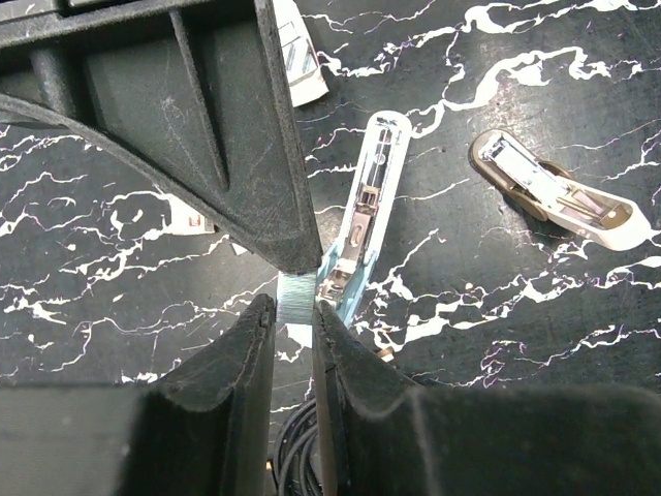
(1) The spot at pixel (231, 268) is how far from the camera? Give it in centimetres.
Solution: Roughly 33 cm.
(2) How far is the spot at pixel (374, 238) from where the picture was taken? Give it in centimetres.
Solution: It's 31 cm away.
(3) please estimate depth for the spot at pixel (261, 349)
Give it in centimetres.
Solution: Somewhere near 10 cm.
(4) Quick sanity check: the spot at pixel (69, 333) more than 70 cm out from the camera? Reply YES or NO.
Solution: NO
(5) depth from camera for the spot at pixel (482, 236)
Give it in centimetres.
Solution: Estimated at 30 cm.
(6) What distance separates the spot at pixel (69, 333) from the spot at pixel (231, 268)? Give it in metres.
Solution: Looks like 0.16 m.
